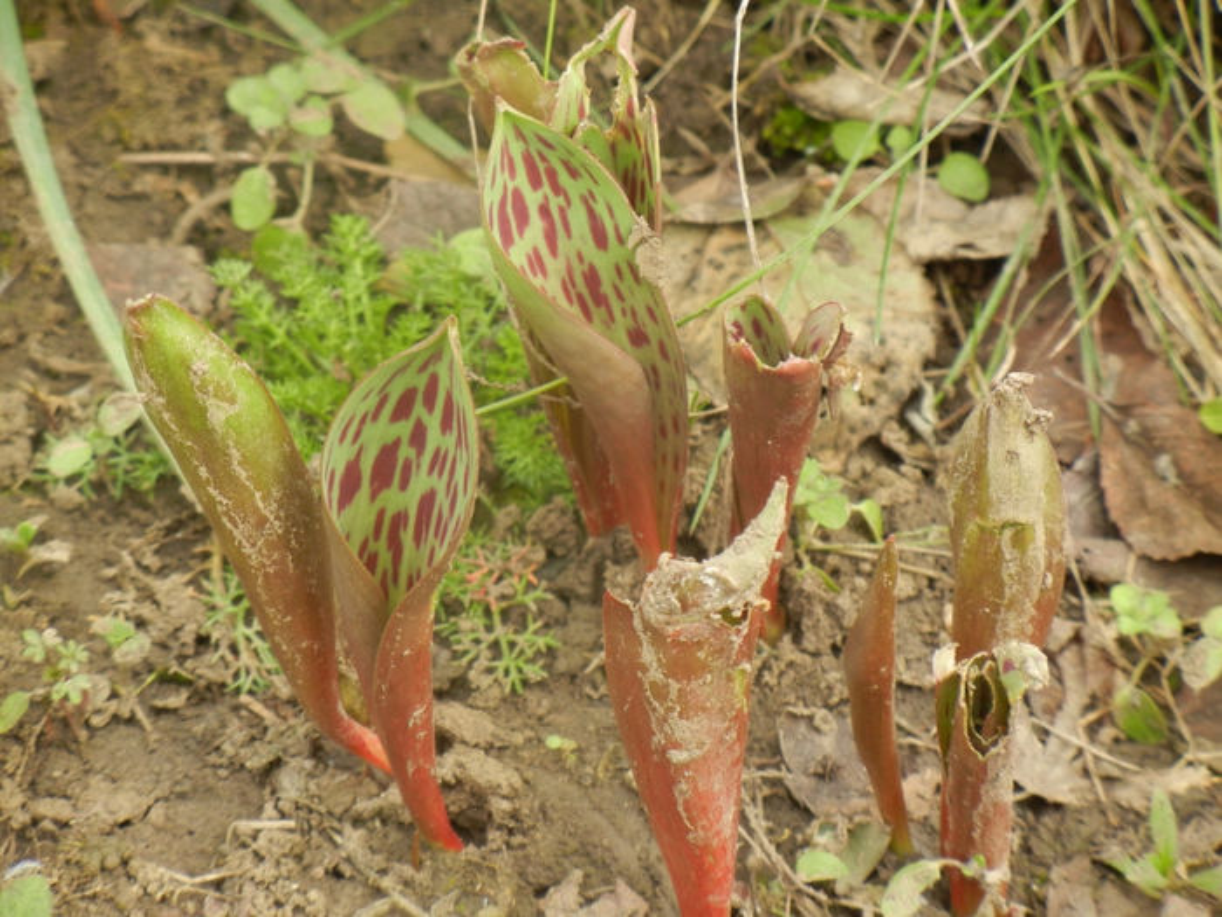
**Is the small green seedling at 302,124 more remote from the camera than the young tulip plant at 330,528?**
yes

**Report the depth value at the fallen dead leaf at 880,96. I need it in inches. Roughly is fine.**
16 in

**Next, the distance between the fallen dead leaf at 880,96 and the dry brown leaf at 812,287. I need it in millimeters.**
54 mm

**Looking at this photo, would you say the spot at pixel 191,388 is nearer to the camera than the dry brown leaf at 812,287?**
yes

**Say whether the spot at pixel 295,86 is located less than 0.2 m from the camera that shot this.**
no

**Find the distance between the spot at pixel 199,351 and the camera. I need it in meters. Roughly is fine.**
0.26 m

